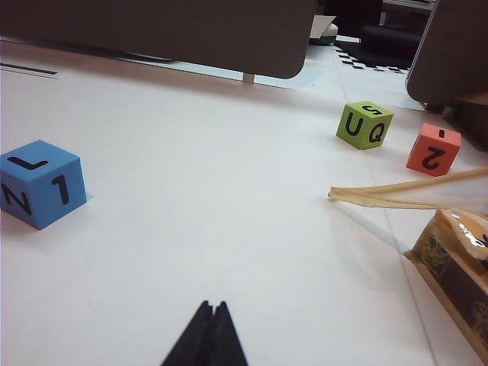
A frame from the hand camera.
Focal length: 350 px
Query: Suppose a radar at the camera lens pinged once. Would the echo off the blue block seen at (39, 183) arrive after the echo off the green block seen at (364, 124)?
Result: No
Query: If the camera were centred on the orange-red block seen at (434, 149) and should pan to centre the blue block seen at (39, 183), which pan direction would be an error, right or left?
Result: Right
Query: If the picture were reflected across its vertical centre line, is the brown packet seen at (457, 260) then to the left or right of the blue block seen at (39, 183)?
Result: Left
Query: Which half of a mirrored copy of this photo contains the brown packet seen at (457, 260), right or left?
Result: Left
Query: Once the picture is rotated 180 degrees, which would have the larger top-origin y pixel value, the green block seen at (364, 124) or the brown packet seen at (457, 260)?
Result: The green block
